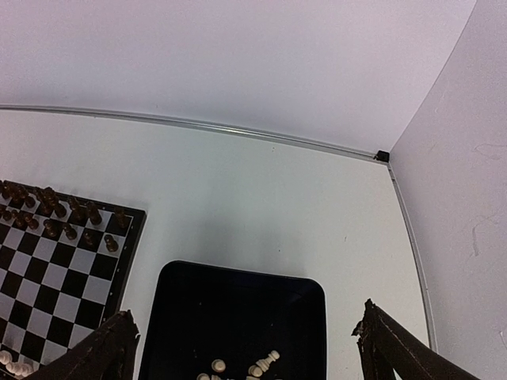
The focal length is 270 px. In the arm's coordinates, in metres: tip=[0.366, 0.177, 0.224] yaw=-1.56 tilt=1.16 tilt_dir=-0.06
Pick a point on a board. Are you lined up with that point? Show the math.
Board: at (62, 285)
Where the gripper would land if lowered straight down: (216, 361)
Error right in the picture ≈ -0.198 m
Error up in the picture ≈ 0.065 m
Picture right, in the arm's axes = (cos(yaw), sin(yaw)) = (cos(-1.56), sin(-1.56)) = (0.011, -1.000)
Picture up, in the arm's axes = (-sin(yaw), cos(yaw)) = (1.000, 0.011)
Move = error right · picture right + error up · picture up = -0.198 · (0.011, -1.000) + 0.065 · (1.000, 0.011) = (0.063, 0.199) m
Target = tip + move = (0.366, 0.177) + (0.063, 0.199) = (0.429, 0.376) m
Distance to move = √(0.063² + 0.199²) = 0.209 m
Lined up (within 0.02 m)? 0.209 ≥ 0.02, so no
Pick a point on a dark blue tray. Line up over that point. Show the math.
Dark blue tray: at (214, 313)
Where the gripper would land if lowered straight down: (216, 361)
Error right in the picture ≈ -0.003 m
Error up in the picture ≈ 0.061 m
Picture right, in the arm's axes = (cos(yaw), sin(yaw)) = (cos(-1.56), sin(-1.56)) = (0.011, -1.000)
Picture up, in the arm's axes = (-sin(yaw), cos(yaw)) = (1.000, 0.011)
Move = error right · picture right + error up · picture up = -0.003 · (0.011, -1.000) + 0.061 · (1.000, 0.011) = (0.061, 0.004) m
Target = tip + move = (0.366, 0.177) + (0.061, 0.004) = (0.427, 0.181) m
Distance to move = √(0.061² + 0.004²) = 0.061 m
Already lined up (within 0.02 m)? 0.061 ≥ 0.02, so no
